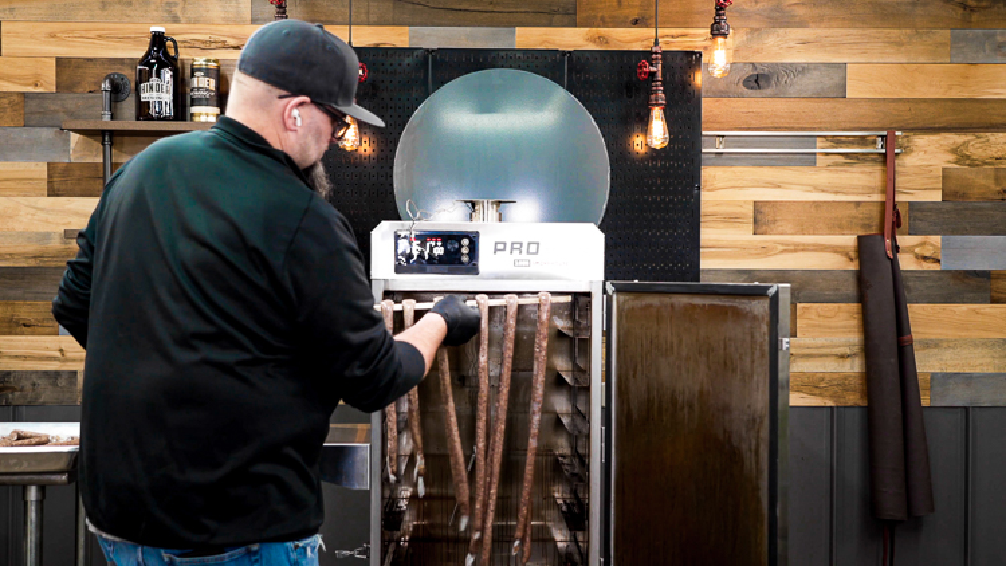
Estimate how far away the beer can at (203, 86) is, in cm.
270.3
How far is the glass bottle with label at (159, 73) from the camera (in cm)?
274.2
